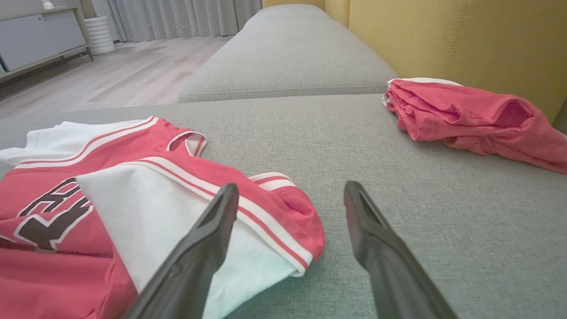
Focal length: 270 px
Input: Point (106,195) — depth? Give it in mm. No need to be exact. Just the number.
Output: 155
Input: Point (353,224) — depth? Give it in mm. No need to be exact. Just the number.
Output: 90
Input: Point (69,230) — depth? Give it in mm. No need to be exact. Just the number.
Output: 173
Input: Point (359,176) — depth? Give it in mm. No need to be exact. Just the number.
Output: 241
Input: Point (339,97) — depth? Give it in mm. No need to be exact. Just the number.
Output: 421
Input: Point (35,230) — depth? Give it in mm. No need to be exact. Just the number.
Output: 170
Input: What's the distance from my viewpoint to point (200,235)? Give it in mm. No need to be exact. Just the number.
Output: 80
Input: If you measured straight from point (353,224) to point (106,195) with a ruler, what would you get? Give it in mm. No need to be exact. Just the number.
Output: 144
